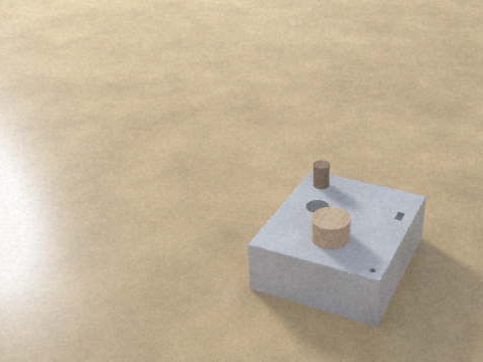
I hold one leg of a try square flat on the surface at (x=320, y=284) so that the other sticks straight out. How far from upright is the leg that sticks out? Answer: 90 degrees
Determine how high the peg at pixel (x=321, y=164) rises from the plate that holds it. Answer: 2 cm
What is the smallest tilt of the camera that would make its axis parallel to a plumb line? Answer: 59 degrees
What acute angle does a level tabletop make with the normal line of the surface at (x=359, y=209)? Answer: 90 degrees
